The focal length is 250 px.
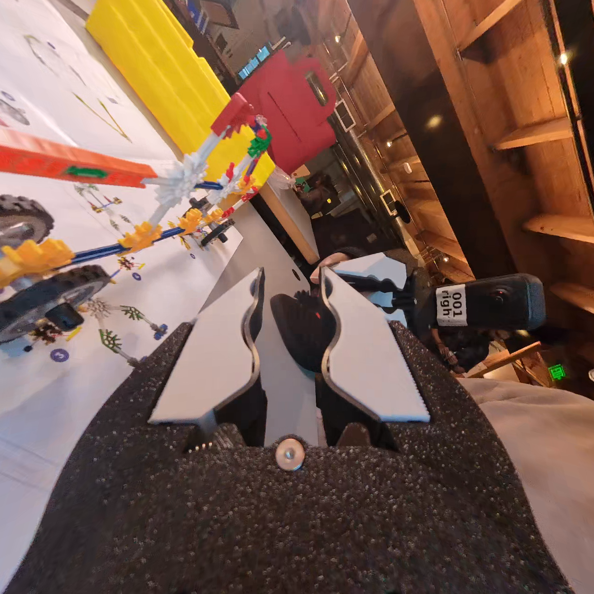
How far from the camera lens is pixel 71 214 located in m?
0.161

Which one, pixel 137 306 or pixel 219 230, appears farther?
pixel 219 230

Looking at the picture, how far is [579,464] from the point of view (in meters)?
0.220

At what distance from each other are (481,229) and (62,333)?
4842 mm

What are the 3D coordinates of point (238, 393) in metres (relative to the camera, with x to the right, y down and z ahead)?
(-0.016, 0.026, 0.068)

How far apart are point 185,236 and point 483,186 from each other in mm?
4561

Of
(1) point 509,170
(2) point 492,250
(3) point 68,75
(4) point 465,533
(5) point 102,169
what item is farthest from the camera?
(2) point 492,250

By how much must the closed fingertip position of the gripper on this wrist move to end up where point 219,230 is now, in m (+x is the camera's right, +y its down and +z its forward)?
(-0.085, -0.058, 0.118)

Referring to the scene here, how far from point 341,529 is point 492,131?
4686 millimetres

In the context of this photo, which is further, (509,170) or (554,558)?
(509,170)

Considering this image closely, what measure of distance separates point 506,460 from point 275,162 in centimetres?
104.4

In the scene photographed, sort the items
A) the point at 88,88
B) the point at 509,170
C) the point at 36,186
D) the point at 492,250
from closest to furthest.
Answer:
the point at 36,186
the point at 88,88
the point at 509,170
the point at 492,250

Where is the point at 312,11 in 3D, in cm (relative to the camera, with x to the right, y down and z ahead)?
(27.7, -526.6, 459.4)

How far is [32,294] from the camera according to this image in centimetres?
8.3

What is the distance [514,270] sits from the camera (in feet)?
12.878

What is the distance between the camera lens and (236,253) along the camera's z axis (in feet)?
1.202

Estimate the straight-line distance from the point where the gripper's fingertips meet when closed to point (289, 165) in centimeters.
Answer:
93.7

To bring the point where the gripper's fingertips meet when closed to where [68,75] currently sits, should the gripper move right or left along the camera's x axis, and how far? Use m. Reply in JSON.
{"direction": "left", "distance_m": 0.224}

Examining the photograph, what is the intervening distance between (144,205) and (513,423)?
1.456ft

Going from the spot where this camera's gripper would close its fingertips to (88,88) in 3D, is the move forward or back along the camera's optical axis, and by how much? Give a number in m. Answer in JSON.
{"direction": "forward", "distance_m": 0.112}

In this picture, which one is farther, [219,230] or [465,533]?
[219,230]

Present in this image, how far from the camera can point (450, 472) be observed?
0.174ft

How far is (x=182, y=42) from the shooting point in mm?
338

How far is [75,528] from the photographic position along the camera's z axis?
4.5 cm

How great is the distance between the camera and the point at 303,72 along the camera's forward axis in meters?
0.841

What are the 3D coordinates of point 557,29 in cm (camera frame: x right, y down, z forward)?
(199.2, -204.9, 190.9)

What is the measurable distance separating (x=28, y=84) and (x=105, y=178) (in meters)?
0.203
